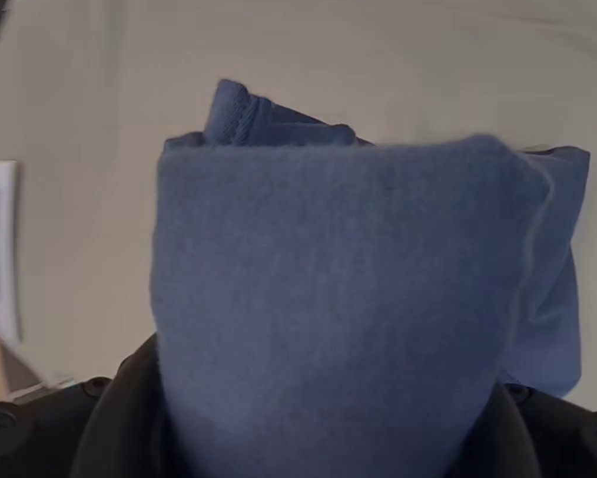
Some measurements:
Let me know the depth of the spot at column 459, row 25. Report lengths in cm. approximately 15.0 centimeters
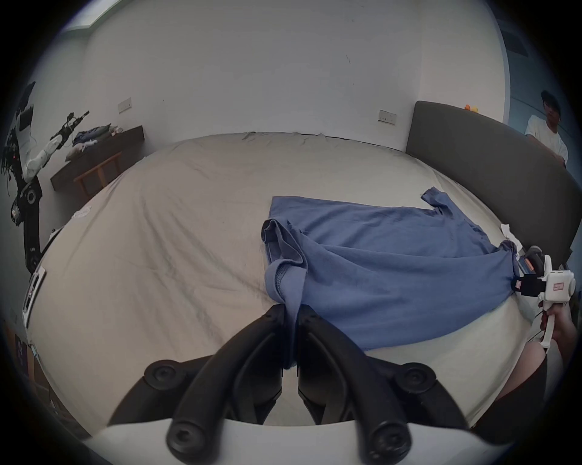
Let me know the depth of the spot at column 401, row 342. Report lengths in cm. approximately 14.3 centimeters
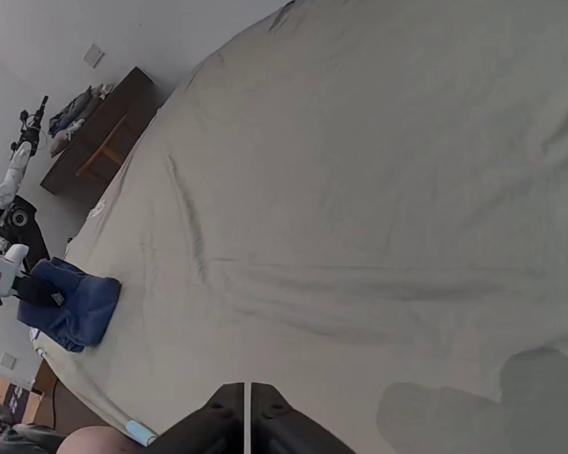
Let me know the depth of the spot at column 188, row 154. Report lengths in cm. approximately 72.3 centimeters
